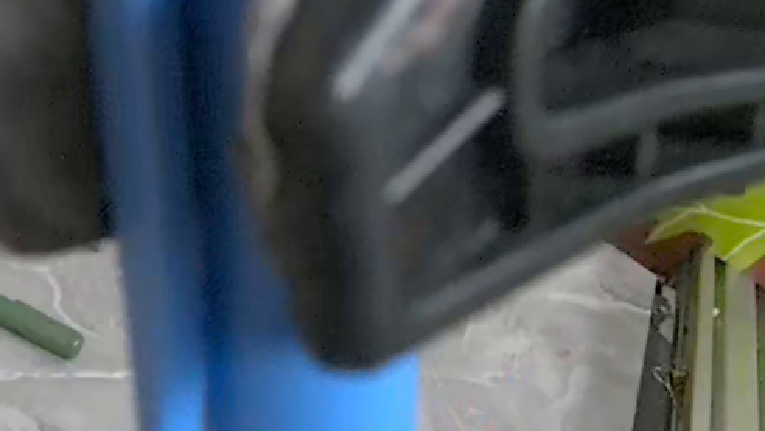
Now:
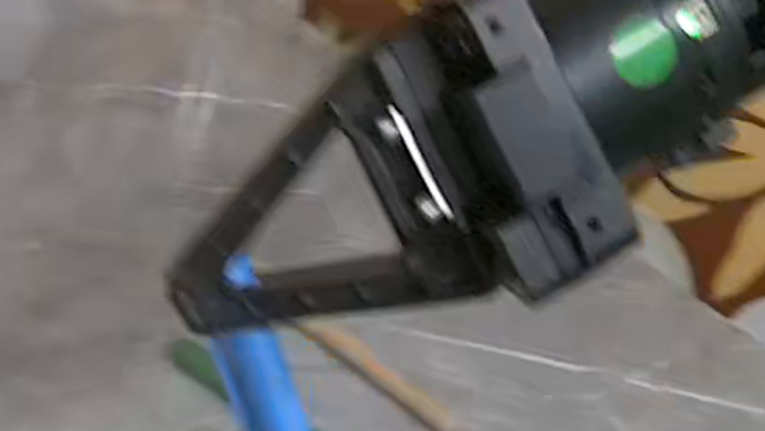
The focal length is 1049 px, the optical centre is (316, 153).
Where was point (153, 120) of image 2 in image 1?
out of view
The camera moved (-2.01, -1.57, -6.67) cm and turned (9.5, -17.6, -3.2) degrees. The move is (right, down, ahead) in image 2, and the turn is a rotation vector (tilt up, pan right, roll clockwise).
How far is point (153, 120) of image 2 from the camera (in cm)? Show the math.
In image 1: out of view, so can't triangulate
Depth ~ 66.7 cm
